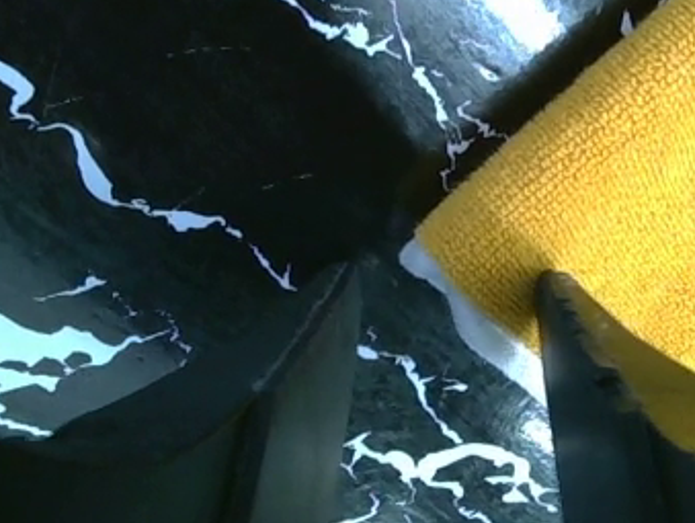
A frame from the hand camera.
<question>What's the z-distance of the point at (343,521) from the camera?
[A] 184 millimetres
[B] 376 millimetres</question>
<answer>[A]</answer>
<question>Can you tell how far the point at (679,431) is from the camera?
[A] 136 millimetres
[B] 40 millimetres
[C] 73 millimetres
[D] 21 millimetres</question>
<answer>[C]</answer>
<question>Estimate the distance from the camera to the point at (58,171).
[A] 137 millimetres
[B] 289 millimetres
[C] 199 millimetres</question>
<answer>[A]</answer>
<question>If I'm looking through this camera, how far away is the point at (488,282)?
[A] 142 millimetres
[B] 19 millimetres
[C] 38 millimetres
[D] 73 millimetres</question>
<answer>[A]</answer>
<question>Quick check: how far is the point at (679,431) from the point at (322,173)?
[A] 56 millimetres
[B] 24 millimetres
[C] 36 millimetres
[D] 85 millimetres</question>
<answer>[D]</answer>
